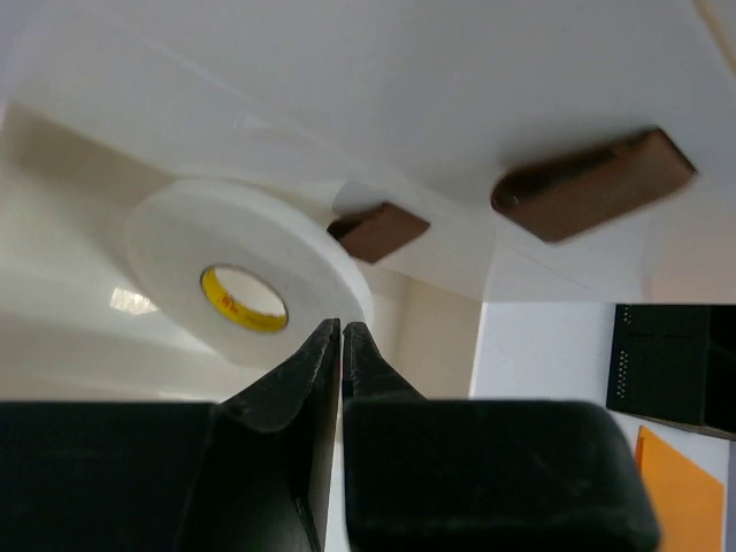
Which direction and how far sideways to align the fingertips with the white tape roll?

4.6 cm to the left

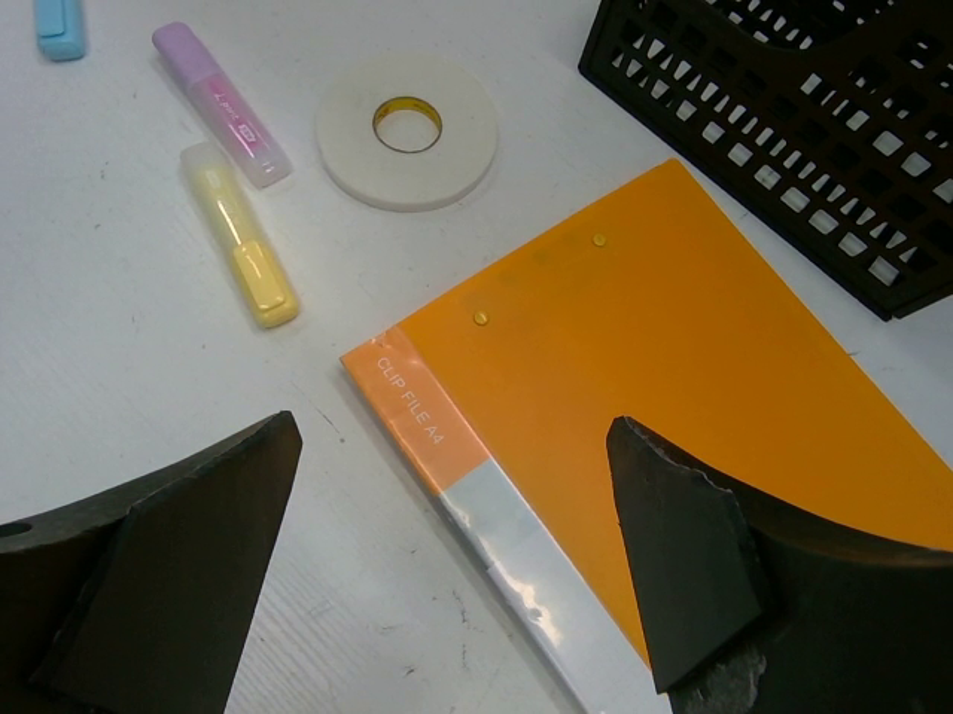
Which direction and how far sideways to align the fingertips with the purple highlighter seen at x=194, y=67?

16.1 cm to the left

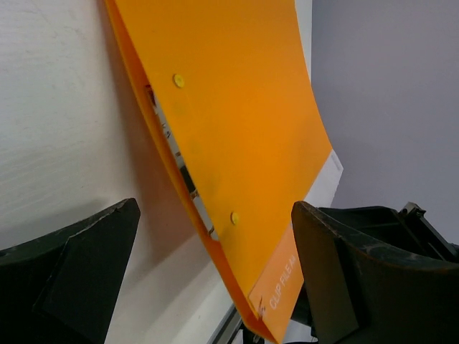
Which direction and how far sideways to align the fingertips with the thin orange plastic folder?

3.6 cm to the right

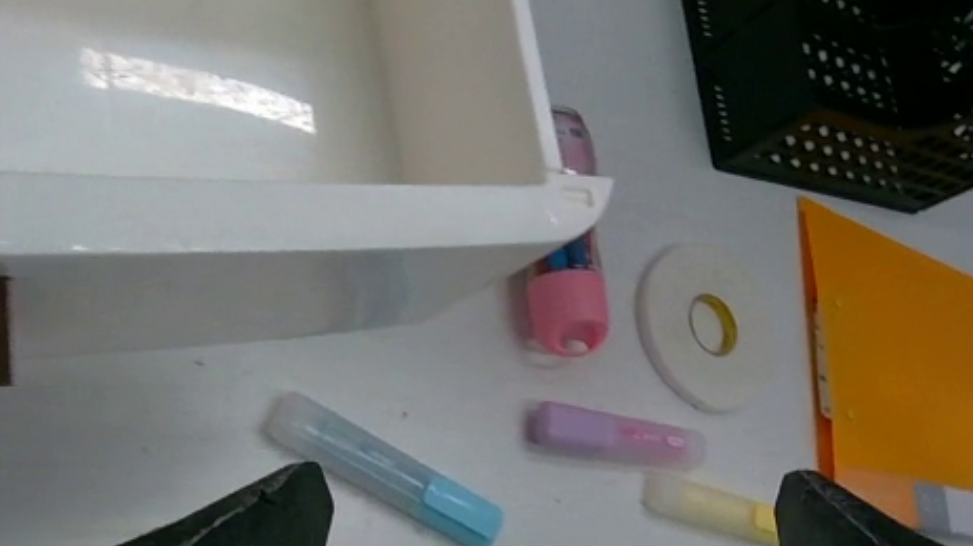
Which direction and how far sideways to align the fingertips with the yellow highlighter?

6.7 cm to the right

